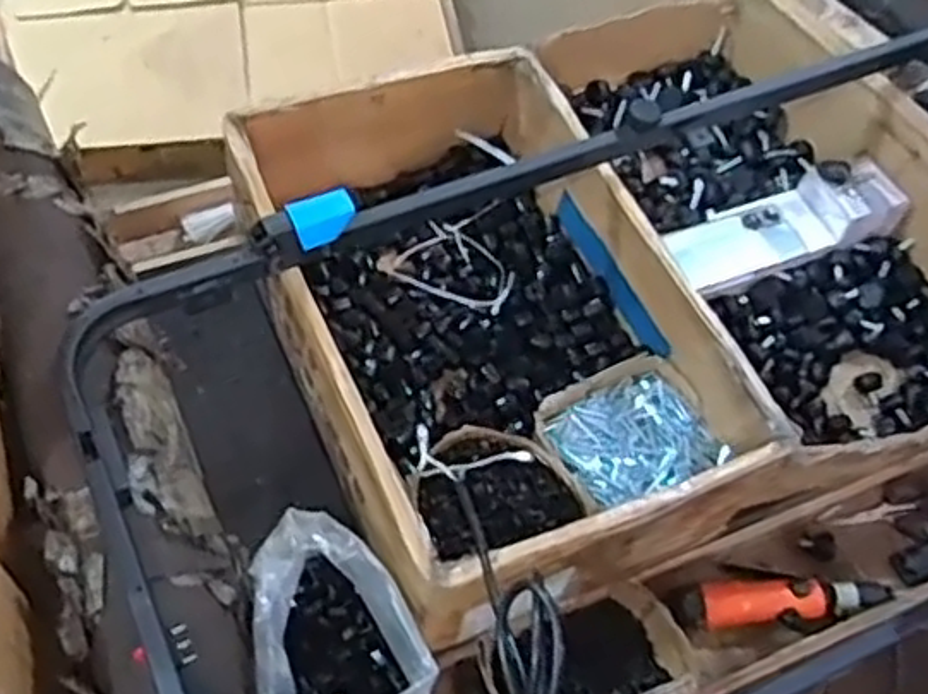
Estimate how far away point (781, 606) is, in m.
0.919
